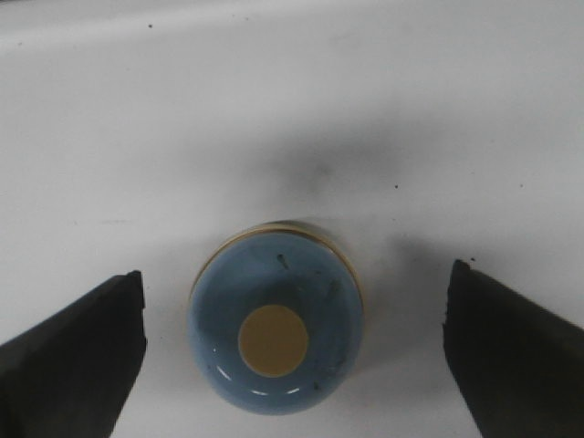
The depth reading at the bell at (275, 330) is 13 cm.
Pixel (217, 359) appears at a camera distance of 14 cm.
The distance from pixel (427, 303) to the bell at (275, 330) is 7 cm.
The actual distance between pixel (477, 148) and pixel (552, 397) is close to 12 cm.
